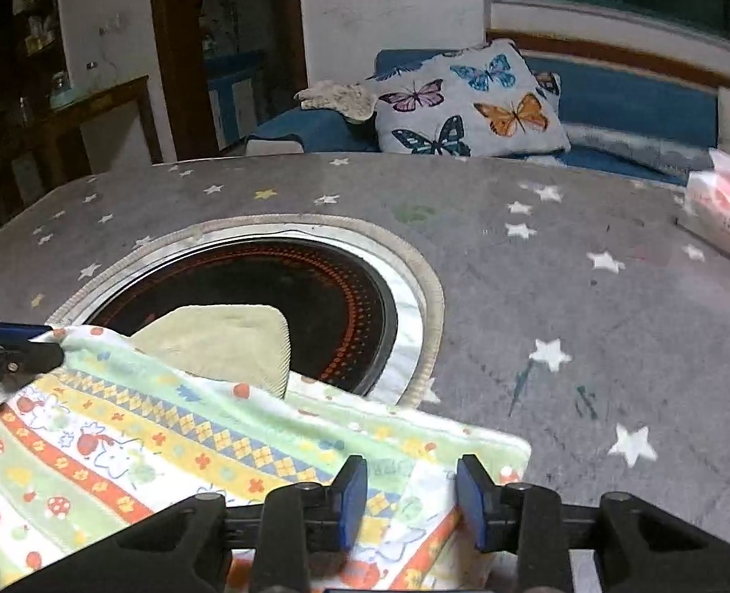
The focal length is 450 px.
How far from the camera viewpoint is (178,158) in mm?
2359

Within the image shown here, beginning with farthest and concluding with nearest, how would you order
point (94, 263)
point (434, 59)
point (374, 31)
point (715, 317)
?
point (374, 31)
point (434, 59)
point (94, 263)
point (715, 317)

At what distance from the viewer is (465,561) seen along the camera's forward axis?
0.123 metres

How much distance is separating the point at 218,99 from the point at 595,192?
2.964 m

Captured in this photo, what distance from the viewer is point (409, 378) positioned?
0.218 metres

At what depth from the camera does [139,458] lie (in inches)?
6.77

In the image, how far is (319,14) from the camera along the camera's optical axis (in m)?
1.723

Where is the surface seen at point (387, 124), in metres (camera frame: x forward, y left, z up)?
(1.401, -0.062, 0.556)

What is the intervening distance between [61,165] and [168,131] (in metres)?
0.697

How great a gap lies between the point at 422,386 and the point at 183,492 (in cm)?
12.0

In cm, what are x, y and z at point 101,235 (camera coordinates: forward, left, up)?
(43.4, 28.5, 7.4)

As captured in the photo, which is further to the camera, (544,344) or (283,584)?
(544,344)

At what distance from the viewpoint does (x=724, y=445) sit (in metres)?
0.160

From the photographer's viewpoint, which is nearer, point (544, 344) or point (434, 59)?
point (544, 344)

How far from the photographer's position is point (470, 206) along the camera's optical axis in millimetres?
381

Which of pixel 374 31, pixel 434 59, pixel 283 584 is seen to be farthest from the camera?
pixel 374 31

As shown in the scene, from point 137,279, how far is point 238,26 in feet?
13.069

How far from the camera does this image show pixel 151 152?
2357 mm

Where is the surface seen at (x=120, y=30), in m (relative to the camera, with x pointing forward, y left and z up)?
(1.962, 1.382, 1.526)

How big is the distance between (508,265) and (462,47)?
5.621ft

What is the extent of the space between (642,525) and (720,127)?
1882 mm

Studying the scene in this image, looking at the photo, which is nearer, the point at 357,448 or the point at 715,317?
the point at 357,448

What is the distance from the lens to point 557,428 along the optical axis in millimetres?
184
